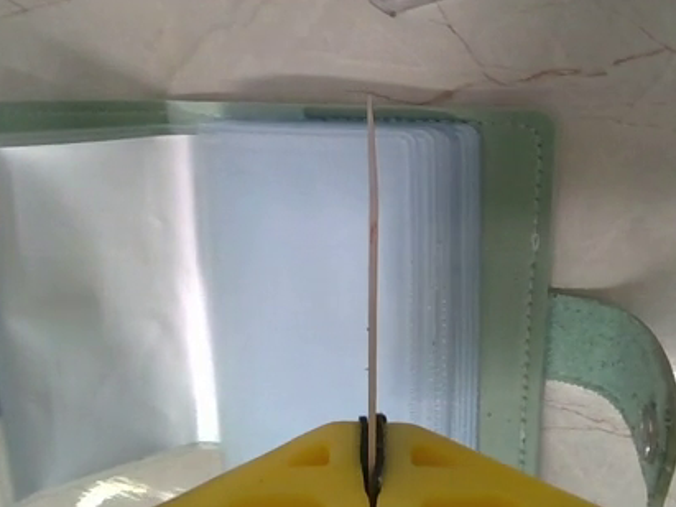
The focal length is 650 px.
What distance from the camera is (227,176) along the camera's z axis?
161mm

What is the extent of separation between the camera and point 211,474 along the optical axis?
206 millimetres

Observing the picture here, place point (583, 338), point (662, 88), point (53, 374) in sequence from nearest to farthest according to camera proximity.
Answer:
point (662, 88), point (583, 338), point (53, 374)

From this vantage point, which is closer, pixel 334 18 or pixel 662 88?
pixel 662 88

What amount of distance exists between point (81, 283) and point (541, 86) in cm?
12.3

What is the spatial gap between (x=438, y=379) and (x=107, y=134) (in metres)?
0.107

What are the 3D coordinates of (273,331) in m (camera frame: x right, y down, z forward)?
(-0.016, 0.020, 0.170)

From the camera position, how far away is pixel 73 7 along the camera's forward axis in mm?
176

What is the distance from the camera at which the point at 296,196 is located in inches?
6.14

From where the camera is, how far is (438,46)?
140mm

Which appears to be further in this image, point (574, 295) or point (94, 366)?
point (94, 366)

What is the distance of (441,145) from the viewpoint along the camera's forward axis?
0.145m

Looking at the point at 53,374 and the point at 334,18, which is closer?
the point at 334,18

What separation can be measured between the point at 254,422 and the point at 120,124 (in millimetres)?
91

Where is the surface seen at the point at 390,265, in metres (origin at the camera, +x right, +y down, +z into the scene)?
(0.013, 0.003, 0.157)

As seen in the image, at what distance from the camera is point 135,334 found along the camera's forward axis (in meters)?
0.178

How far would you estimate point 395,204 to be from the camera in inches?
5.97

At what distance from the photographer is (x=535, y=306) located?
0.149m

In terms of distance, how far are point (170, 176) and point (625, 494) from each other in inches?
5.37

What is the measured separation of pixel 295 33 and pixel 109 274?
3.11 inches

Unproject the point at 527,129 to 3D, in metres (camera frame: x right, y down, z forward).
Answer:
(0.041, -0.027, 0.138)

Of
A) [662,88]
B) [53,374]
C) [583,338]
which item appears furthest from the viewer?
[53,374]

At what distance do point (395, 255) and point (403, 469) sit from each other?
8.4 centimetres
